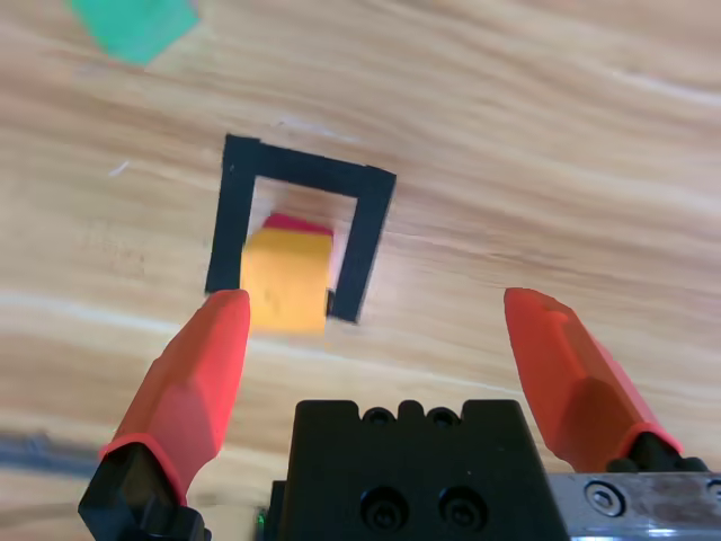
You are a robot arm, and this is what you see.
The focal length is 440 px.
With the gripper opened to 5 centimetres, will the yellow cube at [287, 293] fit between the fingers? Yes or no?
Yes.
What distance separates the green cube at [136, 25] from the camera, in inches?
Approximately 7.8 inches.
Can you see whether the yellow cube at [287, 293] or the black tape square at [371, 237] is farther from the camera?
The black tape square.
